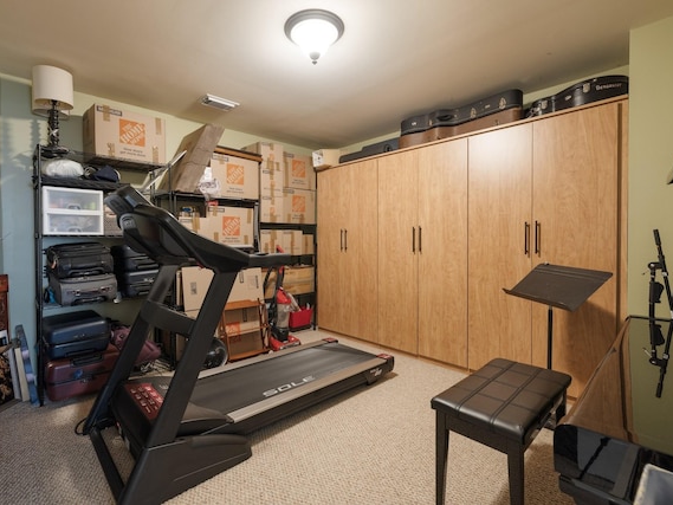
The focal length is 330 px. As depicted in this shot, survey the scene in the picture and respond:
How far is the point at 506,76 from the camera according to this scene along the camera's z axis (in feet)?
8.89

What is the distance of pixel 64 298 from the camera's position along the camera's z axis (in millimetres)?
2285

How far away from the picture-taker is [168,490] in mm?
1459

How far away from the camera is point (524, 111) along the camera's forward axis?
2.98 metres

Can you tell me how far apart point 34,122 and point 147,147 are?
832 millimetres

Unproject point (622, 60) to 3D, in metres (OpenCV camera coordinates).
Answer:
(2.05, -1.38, 2.51)

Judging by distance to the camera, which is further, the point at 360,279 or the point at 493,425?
the point at 360,279

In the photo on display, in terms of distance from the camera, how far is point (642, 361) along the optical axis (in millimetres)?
1240

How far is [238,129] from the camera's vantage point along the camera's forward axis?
12.6 ft

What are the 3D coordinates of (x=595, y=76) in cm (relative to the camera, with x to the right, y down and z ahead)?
(202, -138, 273)

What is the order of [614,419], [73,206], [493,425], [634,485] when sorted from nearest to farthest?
[634,485] → [614,419] → [493,425] → [73,206]

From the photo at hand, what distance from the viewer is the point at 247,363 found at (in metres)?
2.69

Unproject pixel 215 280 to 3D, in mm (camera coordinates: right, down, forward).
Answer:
(-555, 130, 1501)

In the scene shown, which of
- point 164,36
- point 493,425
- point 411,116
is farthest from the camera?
point 411,116

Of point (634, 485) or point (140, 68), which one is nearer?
point (634, 485)

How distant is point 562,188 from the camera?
253 centimetres

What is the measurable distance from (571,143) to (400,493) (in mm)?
2513

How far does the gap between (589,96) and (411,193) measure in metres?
1.48

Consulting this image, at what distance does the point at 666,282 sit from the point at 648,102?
1094mm

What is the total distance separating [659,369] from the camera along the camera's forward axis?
3.79 feet

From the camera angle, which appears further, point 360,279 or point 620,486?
point 360,279

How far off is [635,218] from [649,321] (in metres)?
0.68

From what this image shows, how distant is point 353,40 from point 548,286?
195 cm
